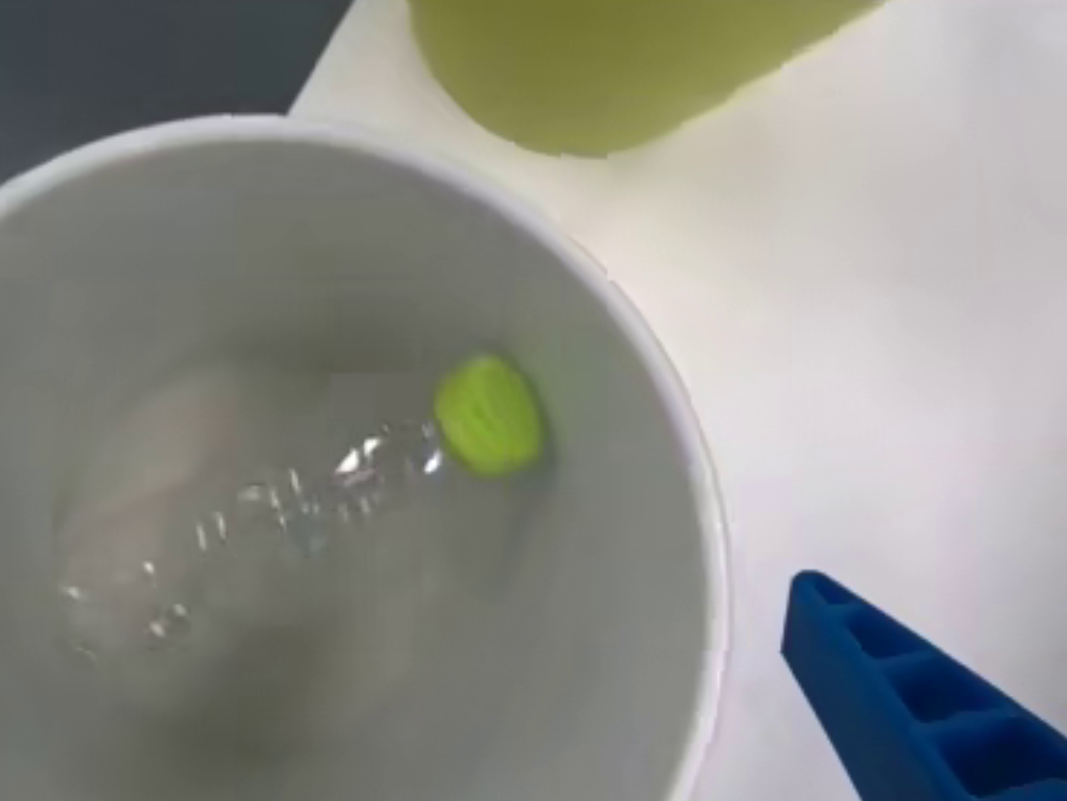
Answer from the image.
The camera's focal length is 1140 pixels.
To push the yellow-green cap located at [490, 412] toward the bottle located at [200, 585], should I put my hand on the left or right side of the yellow-green cap located at [490, 412], as seen from the camera?
right
If the arm on the image's left takes whichever of the two is further left, which does it take, the bottle located at [200, 585] or the yellow-green cap located at [490, 412]?
the bottle
